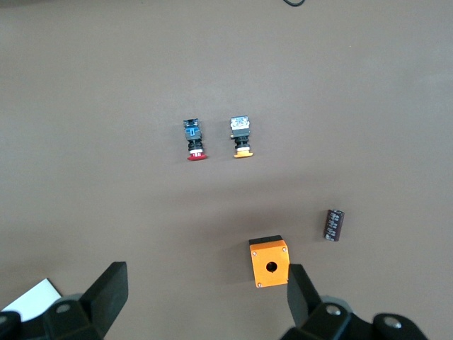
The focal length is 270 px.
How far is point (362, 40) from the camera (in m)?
0.548
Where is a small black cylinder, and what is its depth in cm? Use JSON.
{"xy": [334, 225], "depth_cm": 56.6}
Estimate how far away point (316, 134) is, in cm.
56.9
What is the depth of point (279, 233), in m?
0.594
